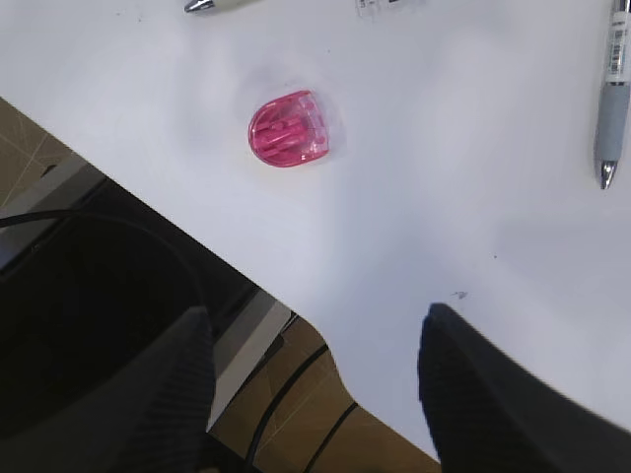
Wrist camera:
To slide the pen at pixel (616, 89) away from the centre of the photo, which side of it should I push, left or right? Left
Which side of the pen at pixel (616, 89) would I tap, right or left as seen in the image, to move it farther from the pink pencil sharpener at pixel (288, 130)? Left
